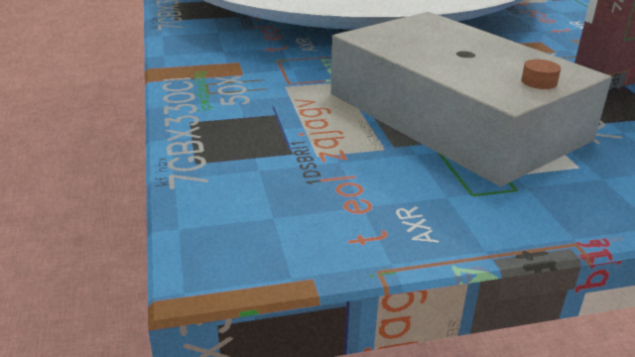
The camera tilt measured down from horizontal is 32°.
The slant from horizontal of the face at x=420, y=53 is 0°.
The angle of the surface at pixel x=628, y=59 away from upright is 0°.
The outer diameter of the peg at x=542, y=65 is 1.5 cm.
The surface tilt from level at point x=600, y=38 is 90°.
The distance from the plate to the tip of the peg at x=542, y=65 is 0.8 cm.
